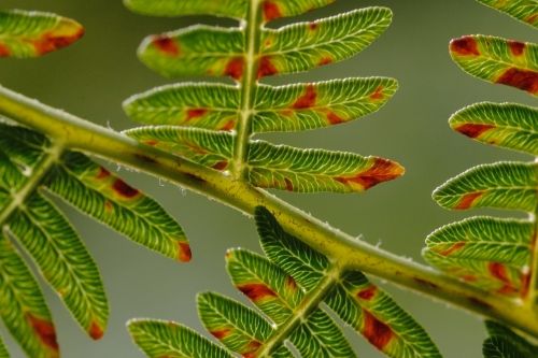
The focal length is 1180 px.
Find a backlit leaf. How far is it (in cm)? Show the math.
Pixel: (321, 41)
Opposite edges: (259, 60), (391, 18)
Size in the image = sqrt((391 - 259)^2 + (60 - 18)^2) = 139 px
Physical size: about 1.2 cm
Distance = focal length * physical size / size in the image = 1180 * 1.2 / 139 = 10.2 cm
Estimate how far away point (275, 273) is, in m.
0.110
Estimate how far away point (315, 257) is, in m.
0.111
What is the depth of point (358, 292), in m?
0.112
